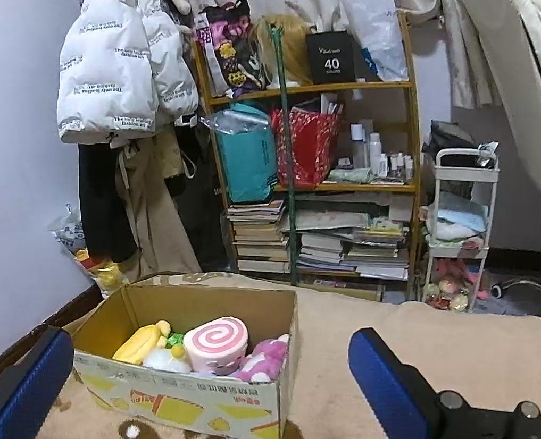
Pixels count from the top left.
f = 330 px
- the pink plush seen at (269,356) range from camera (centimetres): 34
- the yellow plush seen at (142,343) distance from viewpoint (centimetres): 36
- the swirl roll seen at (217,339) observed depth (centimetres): 36
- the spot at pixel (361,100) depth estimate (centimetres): 118
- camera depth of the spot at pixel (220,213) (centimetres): 126
